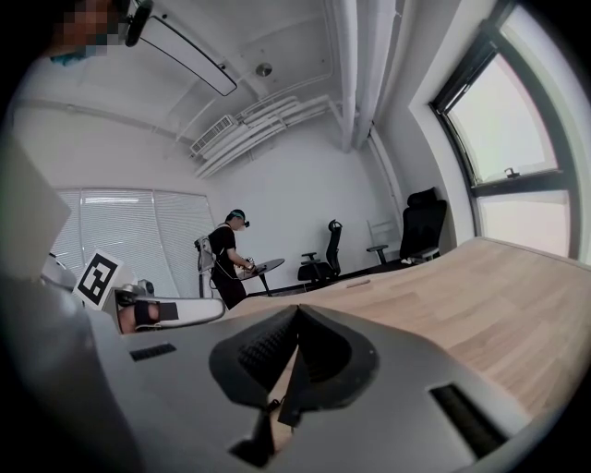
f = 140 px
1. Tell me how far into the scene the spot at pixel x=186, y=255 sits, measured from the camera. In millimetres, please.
about 1898 mm
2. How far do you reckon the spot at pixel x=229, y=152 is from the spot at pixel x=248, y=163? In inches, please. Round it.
about 17 in
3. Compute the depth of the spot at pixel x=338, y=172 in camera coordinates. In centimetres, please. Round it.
about 210 cm
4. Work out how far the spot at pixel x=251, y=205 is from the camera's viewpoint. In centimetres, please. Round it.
about 251 cm
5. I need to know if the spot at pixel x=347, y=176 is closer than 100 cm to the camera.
no
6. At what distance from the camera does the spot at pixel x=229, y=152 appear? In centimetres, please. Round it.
about 211 cm
